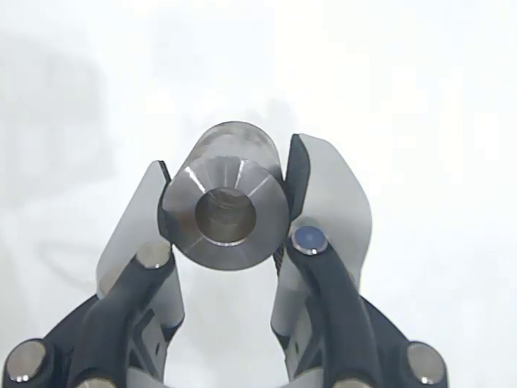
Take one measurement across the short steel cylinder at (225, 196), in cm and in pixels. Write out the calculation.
Actual span ≈ 3.4 cm
Edge pixels: (161, 209), (281, 186)
Apparent span = √((281 − 161)² + (209 − 186)²) = 122 px
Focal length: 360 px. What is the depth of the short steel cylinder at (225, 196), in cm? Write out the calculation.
Depth = focal length × actual span / apparent span = 360 × 3.4 / 122 = 10.0 cm
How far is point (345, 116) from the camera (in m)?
0.190
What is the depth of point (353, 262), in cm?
9.1
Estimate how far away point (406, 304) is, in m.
0.203
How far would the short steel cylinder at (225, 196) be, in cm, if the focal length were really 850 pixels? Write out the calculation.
Depth = focal length × actual span / apparent span = 850 × 3.4 / 122 = 23.7 cm
